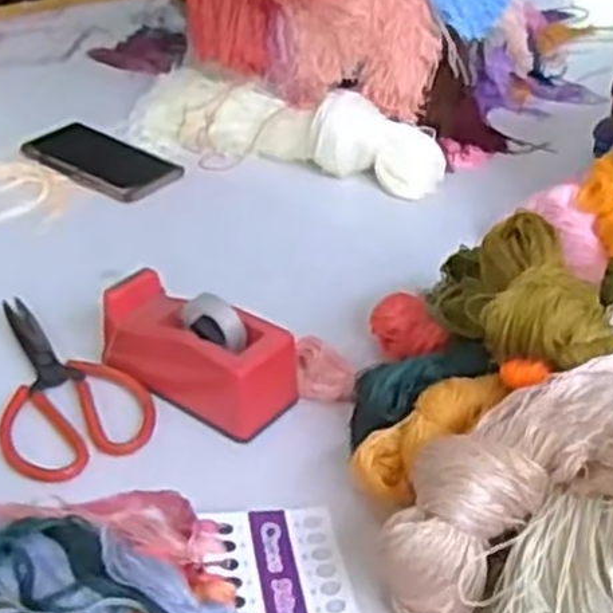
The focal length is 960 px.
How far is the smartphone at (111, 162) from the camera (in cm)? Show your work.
Edges: (20, 150), (182, 174)
True size across the view ~ 16.5 cm
Size in pixels = sqrt((182 - 20)**2 + (174 - 150)**2) = 164 px
Distance from the camera = focal length * true size / size in pixels = 960 * 16.5 / 164 = 96.6 cm
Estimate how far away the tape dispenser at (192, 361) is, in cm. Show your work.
Edges: (101, 302), (298, 400)
True size across the view ~ 16.0 cm
Size in pixels = sqrt((298 - 101)**2 + (400 - 302)**2) = 220 px
Distance from the camera = focal length * true size / size in pixels = 960 * 16.0 / 220 = 69.8 cm
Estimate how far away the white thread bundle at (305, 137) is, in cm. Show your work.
Edges: (135, 106), (447, 161)
True size across the view ~ 32.7 cm
Size in pixels = sqrt((447 - 135)**2 + (161 - 106)**2) = 317 px
Distance from the camera = focal length * true size / size in pixels = 960 * 32.7 / 317 = 99.0 cm
